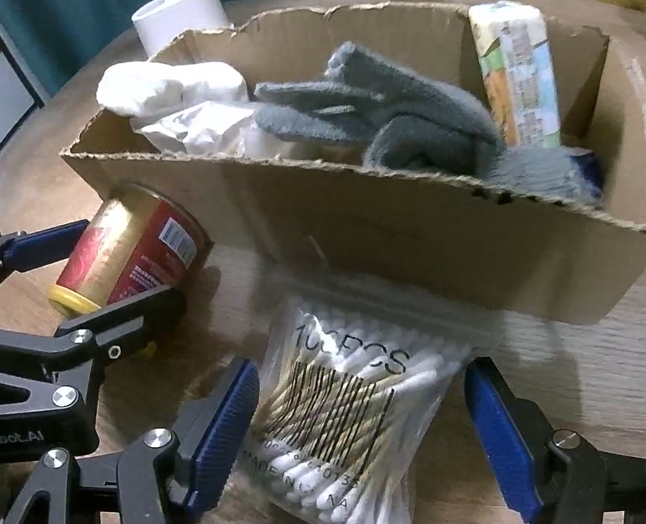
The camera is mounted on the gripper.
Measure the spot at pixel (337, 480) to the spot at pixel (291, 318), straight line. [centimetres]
Around 5 centimetres.
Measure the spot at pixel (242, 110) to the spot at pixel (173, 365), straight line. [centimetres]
Around 12 centimetres.
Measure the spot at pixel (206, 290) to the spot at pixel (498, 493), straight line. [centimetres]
Around 15 centimetres.
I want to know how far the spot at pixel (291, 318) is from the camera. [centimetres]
Looks like 12 centimetres.
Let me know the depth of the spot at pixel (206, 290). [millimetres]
177 millimetres or so.
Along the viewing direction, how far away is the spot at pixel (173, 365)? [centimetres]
Maybe 16 centimetres.
